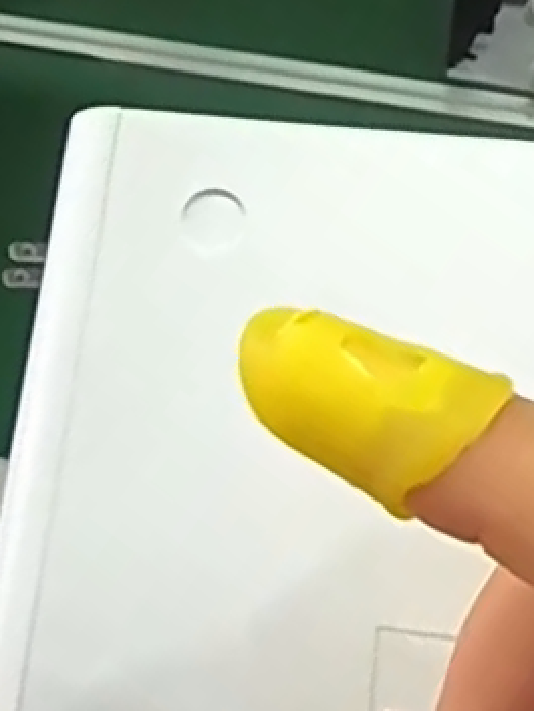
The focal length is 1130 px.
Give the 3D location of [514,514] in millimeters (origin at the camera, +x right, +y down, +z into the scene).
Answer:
(20, 13, 96)

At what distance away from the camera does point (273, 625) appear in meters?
0.16

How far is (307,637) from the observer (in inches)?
6.45

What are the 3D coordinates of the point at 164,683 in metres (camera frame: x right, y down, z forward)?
(-0.014, 0.043, 0.162)

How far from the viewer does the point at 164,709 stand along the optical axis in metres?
0.16

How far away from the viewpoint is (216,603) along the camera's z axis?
16.4 cm

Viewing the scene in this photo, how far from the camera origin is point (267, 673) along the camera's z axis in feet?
0.53

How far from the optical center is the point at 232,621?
16.4 centimetres

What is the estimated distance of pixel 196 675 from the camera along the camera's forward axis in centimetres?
16.2

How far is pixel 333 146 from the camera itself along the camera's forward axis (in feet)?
0.56

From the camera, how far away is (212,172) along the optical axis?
0.571ft

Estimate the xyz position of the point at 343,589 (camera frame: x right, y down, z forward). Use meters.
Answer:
(0.011, 0.031, 0.165)
